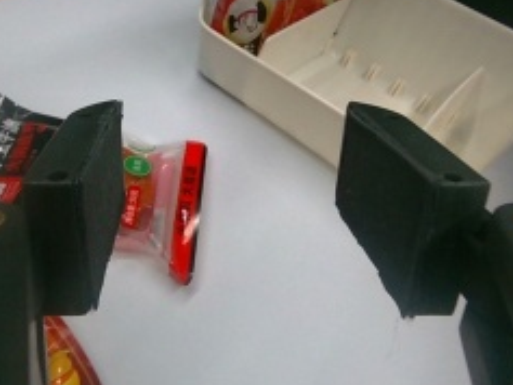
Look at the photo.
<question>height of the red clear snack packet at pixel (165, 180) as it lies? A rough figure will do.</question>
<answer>around 2 centimetres</answer>
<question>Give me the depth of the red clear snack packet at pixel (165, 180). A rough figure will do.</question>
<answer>around 29 centimetres</answer>
